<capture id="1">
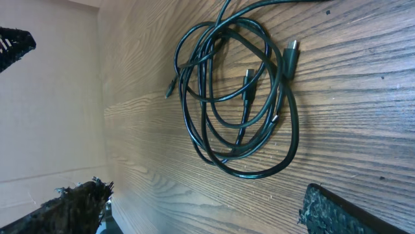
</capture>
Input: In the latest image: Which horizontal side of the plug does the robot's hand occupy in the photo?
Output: left
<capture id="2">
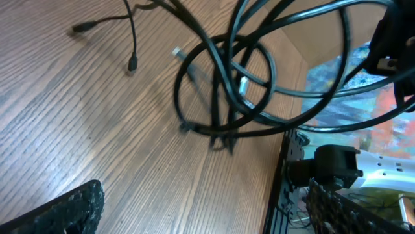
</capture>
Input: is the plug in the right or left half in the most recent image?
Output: left
